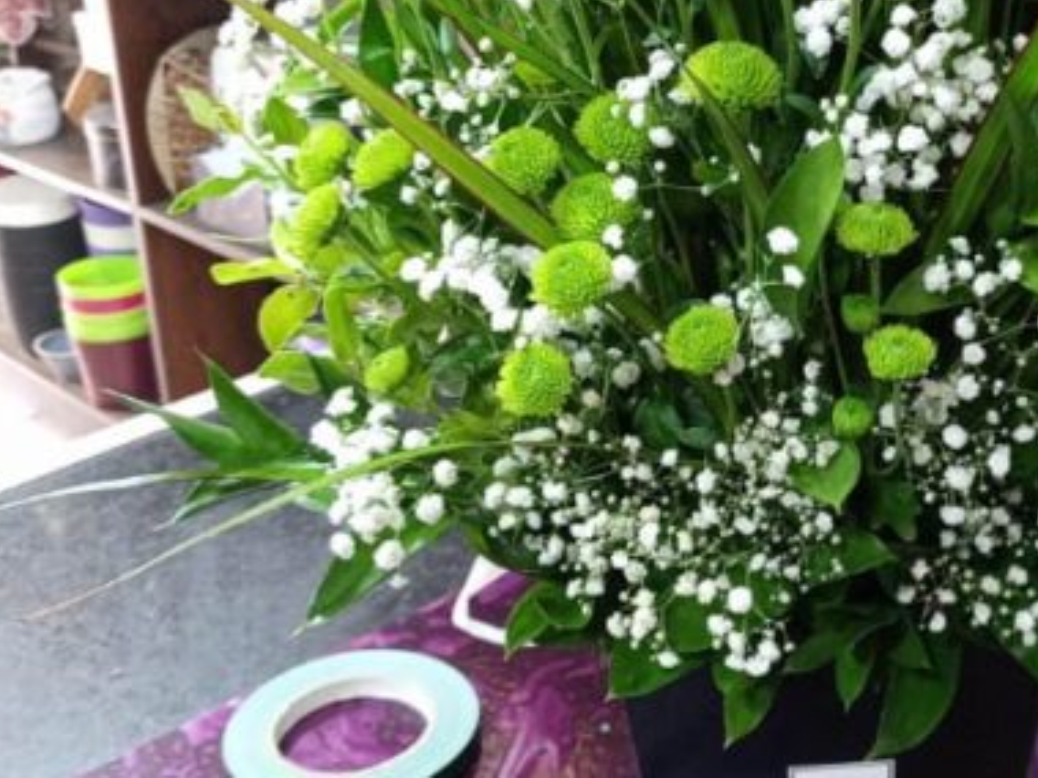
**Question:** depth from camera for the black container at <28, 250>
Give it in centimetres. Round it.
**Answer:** The depth is 287 cm.

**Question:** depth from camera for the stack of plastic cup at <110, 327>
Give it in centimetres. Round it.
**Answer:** The depth is 271 cm.

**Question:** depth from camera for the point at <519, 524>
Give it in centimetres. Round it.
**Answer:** The depth is 128 cm.

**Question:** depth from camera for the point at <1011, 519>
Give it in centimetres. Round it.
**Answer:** The depth is 128 cm.

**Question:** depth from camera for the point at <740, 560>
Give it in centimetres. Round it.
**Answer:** The depth is 126 cm.

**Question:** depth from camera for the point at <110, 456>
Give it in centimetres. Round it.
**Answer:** The depth is 166 cm.

